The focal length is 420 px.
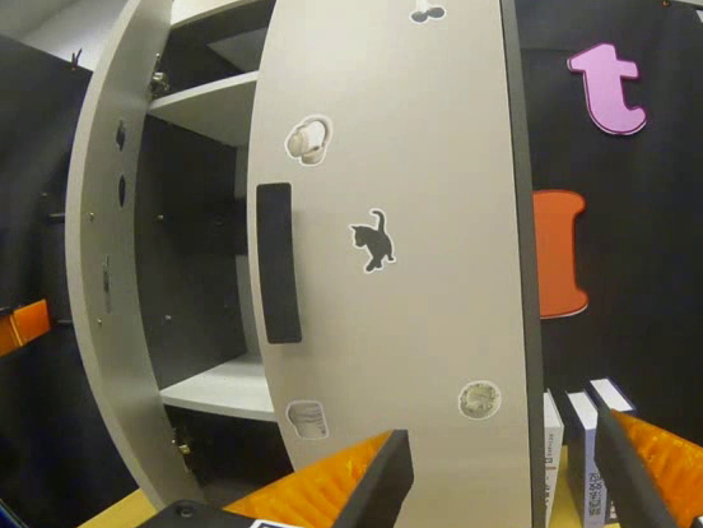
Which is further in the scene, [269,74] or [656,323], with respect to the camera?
[656,323]

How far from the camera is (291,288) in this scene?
0.38 metres

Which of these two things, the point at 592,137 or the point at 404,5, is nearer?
the point at 404,5

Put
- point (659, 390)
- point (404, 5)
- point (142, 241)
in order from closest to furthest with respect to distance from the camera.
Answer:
point (404, 5) → point (142, 241) → point (659, 390)

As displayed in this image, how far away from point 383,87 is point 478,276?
241 millimetres

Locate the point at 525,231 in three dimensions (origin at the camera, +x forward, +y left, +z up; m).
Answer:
(0.373, -0.170, 0.037)

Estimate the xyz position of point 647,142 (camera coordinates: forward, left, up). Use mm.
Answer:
(745, -689, 344)

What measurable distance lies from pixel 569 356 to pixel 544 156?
0.54 m

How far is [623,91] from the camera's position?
29.95 inches

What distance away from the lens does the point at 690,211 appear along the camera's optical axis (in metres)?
0.71

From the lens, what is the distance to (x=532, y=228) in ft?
1.22

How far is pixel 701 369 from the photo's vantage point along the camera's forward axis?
0.70 m

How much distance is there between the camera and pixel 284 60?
1.310 ft

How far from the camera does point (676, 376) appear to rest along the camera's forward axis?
724 mm

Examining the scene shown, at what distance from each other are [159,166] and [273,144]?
29.2 centimetres

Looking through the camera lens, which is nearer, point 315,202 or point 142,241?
point 315,202

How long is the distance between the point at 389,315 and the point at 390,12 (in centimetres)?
37.9

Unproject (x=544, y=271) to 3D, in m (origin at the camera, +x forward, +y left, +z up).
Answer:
(0.809, -0.415, -0.019)

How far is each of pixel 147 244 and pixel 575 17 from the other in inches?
46.08

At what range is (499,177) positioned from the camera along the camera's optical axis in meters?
0.38

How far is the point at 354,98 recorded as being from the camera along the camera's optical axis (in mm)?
391

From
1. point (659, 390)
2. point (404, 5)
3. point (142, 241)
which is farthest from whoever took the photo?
point (659, 390)

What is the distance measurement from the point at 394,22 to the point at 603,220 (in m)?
0.70
